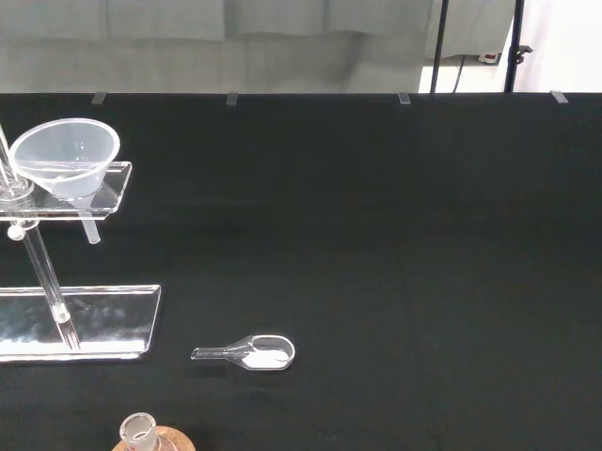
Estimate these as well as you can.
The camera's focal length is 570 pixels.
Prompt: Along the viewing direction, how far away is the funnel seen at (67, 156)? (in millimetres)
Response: 529

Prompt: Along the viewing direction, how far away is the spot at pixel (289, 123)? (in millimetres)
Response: 970

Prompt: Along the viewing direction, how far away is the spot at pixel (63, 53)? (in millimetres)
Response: 1300

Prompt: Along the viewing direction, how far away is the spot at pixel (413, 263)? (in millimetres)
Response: 716

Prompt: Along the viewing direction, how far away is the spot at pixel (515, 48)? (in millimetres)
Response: 1333

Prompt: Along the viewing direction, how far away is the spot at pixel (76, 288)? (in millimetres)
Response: 671

